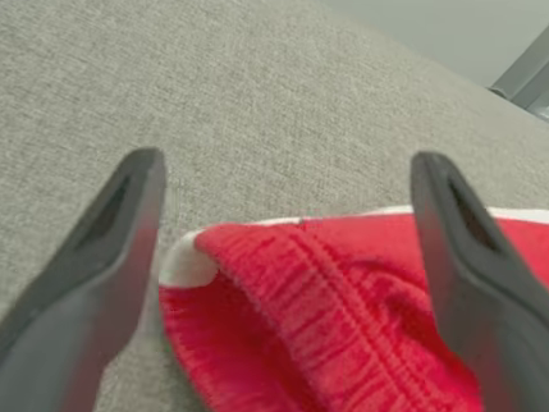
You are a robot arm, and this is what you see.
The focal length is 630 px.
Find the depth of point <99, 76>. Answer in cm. 19.1cm
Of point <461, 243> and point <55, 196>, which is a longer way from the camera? point <55, 196>
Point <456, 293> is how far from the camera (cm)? 8.4cm
